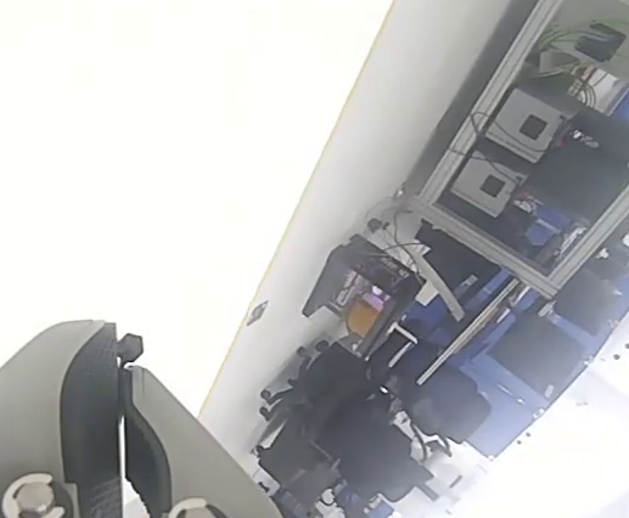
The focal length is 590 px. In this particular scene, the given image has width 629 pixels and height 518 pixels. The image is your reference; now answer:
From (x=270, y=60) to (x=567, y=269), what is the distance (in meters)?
3.108

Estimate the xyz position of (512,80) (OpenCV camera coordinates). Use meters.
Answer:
(0.863, -0.786, 3.190)

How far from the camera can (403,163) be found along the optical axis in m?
3.334

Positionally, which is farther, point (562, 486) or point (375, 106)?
point (562, 486)

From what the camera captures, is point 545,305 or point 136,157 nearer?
point 136,157

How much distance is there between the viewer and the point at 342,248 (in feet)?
10.764

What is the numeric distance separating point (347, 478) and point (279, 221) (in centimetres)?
399.7

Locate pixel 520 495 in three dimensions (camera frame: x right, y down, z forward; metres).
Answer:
(2.538, 2.917, 7.725)

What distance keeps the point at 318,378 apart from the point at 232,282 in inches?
148.05

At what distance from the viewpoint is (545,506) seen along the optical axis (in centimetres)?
772.6

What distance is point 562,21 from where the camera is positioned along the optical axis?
3050 millimetres

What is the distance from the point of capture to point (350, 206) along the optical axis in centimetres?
308.3

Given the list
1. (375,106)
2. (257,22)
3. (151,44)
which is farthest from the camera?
(375,106)

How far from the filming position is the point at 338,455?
420.4 cm

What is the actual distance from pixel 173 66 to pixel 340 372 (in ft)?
13.377

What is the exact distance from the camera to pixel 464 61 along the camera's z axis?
3.103 metres

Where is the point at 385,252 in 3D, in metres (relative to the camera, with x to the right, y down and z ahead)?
(0.351, -0.024, 3.334)

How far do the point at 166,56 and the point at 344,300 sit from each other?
308.6cm

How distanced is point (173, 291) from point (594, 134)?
3332 millimetres

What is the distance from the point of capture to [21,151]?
0.868 ft

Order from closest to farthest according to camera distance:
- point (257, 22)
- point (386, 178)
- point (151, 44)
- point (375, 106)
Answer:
point (151, 44) → point (257, 22) → point (375, 106) → point (386, 178)

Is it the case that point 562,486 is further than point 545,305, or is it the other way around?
point 562,486

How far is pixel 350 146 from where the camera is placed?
261.8 centimetres
